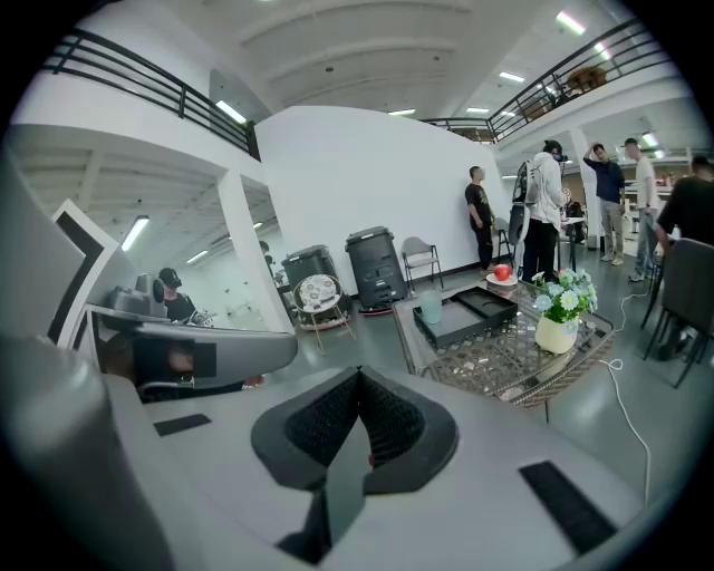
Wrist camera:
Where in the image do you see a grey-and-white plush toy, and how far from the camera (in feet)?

No grey-and-white plush toy visible

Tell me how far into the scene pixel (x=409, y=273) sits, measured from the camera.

7.9 feet

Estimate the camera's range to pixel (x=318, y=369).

4.6 feet

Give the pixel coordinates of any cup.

(x=431, y=307)

